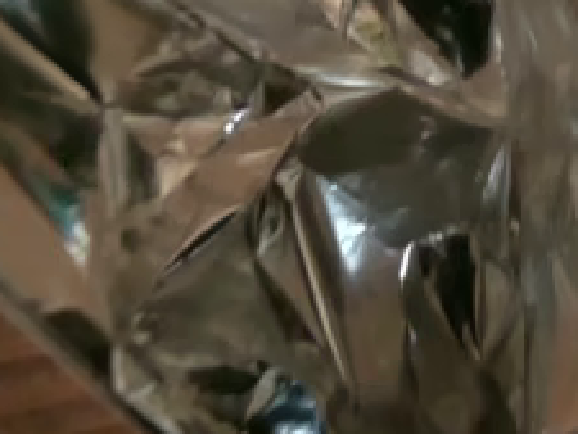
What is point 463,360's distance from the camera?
86 millimetres

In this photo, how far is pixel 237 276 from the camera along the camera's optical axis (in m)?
0.090

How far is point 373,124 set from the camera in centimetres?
8.7

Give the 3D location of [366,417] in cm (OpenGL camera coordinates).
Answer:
(0.8, -2.1, -8.8)

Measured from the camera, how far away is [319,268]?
0.089 meters

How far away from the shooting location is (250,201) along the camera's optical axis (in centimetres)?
9.0

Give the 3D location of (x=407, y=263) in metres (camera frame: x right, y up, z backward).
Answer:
(0.013, -0.005, -0.087)

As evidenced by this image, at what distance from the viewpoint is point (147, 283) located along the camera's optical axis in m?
0.092

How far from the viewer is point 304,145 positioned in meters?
0.089

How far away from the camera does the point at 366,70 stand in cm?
8.7

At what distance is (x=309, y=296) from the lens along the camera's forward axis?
0.291 feet

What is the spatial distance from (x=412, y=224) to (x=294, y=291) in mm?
14

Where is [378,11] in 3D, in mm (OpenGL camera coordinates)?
(9, 21, -87)

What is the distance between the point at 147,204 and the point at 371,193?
0.077 feet
